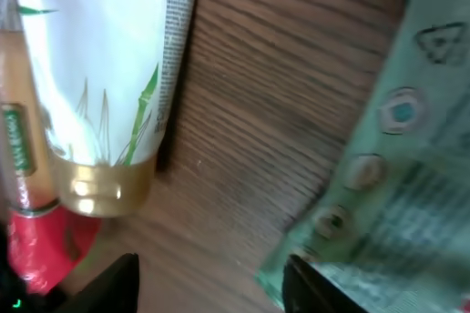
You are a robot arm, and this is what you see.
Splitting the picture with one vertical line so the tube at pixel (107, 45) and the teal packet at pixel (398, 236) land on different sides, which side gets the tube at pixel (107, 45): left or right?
left
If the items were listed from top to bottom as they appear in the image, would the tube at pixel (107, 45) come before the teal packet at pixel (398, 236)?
yes
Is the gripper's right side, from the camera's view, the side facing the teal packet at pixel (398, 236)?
yes
